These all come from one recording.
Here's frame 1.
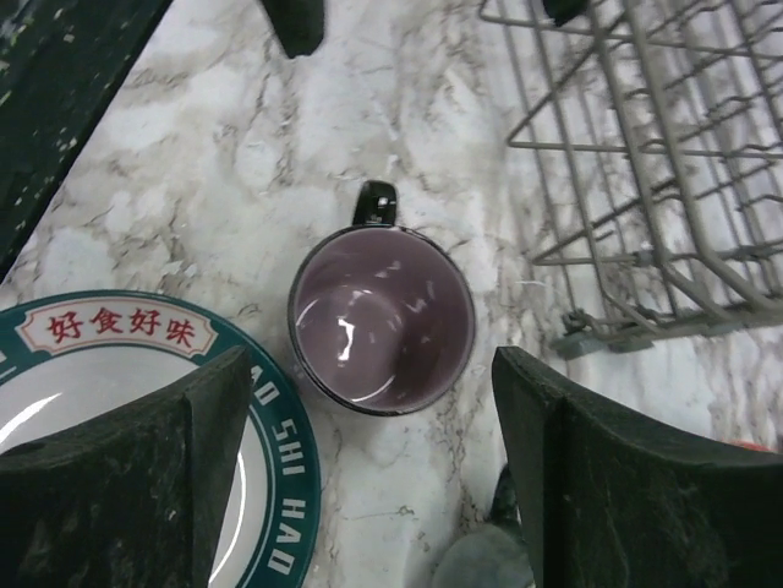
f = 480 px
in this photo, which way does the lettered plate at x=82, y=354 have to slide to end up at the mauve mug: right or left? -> right
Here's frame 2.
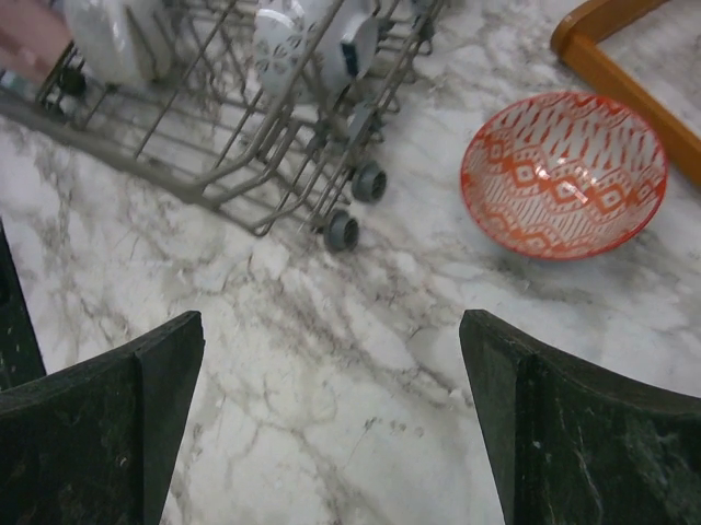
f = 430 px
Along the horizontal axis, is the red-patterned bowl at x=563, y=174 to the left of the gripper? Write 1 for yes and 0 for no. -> 0
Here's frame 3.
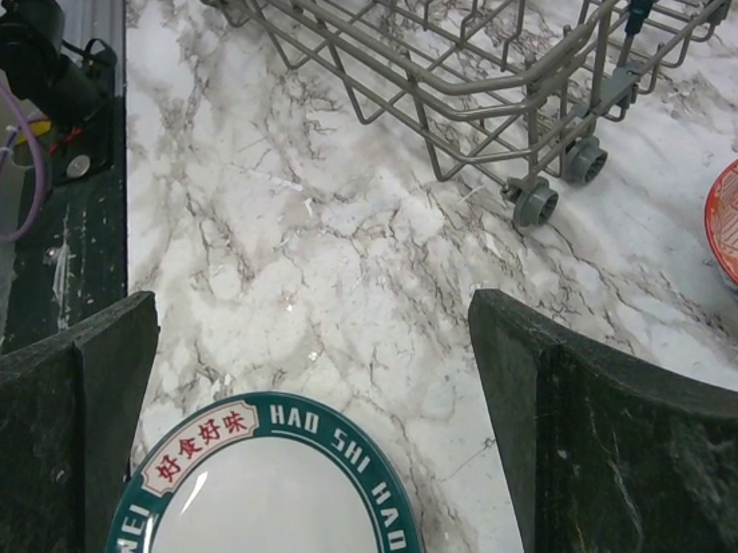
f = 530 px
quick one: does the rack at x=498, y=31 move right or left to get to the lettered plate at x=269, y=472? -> left
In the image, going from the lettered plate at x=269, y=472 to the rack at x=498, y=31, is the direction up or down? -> up
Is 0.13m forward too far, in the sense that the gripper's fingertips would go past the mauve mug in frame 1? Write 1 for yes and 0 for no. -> 1
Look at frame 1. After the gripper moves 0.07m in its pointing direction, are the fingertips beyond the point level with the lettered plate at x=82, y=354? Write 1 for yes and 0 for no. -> 1
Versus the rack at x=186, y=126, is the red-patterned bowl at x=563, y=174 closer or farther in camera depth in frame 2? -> closer
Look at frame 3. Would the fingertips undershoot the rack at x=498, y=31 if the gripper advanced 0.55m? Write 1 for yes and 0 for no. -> 0
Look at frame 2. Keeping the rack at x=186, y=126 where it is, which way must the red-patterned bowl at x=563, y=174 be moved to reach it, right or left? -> left
